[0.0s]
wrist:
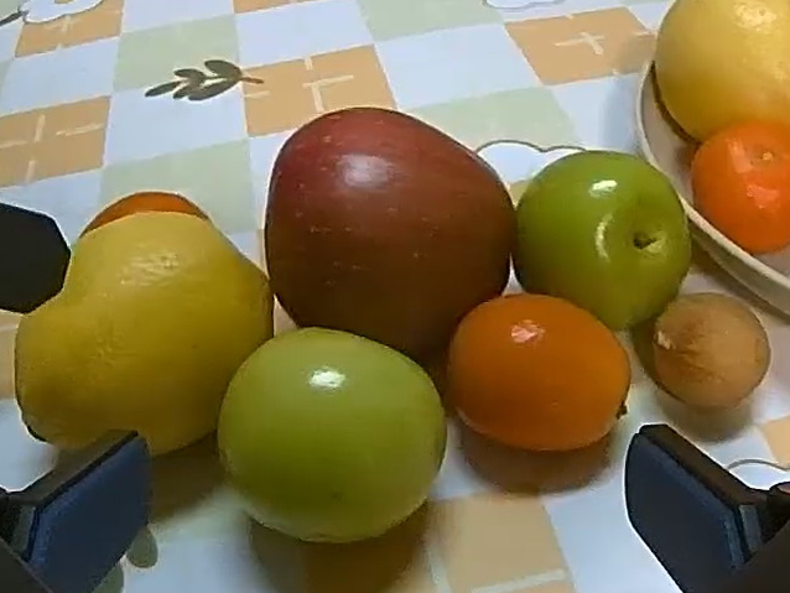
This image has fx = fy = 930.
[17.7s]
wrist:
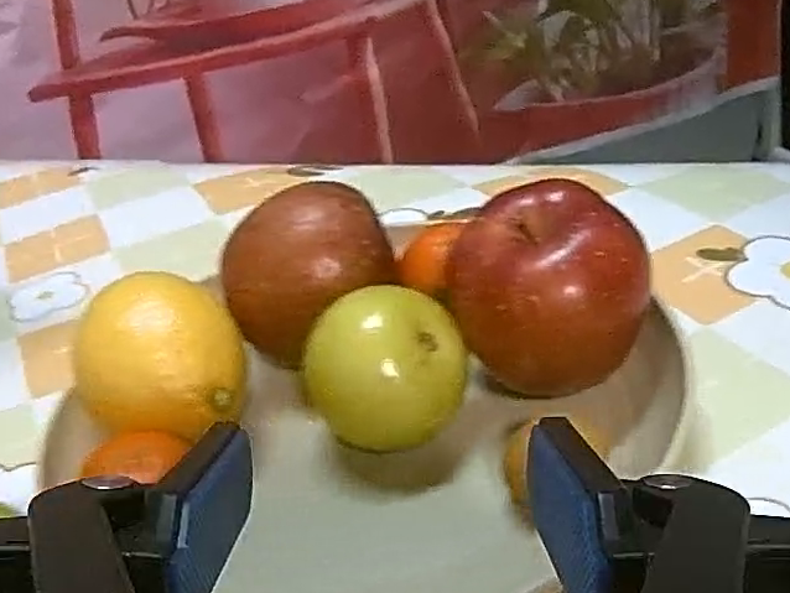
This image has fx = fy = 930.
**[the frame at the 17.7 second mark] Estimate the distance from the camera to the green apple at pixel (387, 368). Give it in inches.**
10 inches.

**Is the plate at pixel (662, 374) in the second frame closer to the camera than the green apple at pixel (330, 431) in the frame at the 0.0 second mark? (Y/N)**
N.

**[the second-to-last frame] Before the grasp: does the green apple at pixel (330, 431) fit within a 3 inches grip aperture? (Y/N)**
Y.

